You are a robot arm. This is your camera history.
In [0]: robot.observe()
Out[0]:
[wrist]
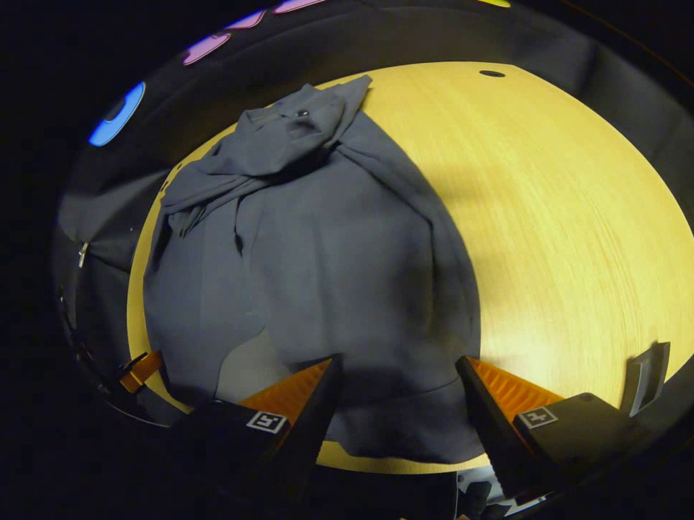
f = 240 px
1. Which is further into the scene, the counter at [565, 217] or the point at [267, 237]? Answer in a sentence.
The point at [267, 237] is more distant.
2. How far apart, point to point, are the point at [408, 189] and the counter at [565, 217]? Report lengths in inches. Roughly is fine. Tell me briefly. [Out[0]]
5 inches or so.
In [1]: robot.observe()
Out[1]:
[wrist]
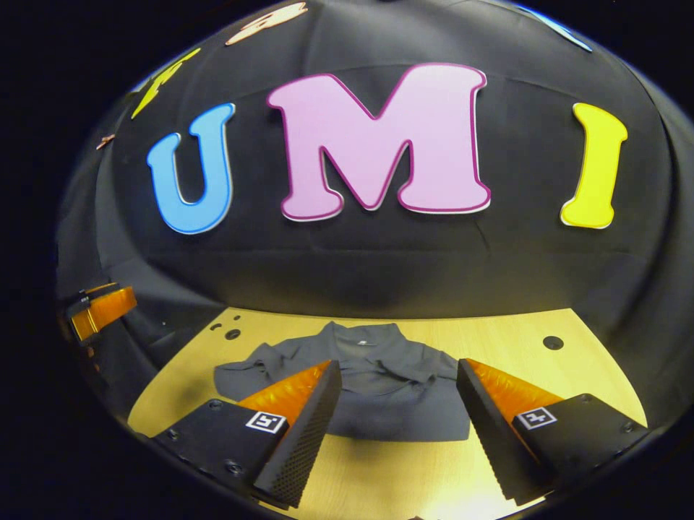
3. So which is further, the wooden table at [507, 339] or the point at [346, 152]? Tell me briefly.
The wooden table at [507, 339], by depth.
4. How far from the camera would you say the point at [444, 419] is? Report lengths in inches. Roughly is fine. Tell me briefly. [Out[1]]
Maybe 10 inches.
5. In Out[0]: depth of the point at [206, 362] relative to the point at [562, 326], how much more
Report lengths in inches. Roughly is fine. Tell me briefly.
4 inches behind.
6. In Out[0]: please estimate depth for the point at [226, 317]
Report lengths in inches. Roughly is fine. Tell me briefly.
Somewhere near 8 inches.
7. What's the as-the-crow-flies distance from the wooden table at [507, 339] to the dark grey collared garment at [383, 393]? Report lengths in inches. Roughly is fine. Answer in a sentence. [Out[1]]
The distance is about 12 inches.
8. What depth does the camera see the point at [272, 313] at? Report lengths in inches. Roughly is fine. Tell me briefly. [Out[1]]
Depth: 28 inches.
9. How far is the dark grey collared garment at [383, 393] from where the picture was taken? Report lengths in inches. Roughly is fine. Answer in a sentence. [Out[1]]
It's about 14 inches away.
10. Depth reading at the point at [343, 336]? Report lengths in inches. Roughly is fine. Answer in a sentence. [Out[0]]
That's 6 inches.
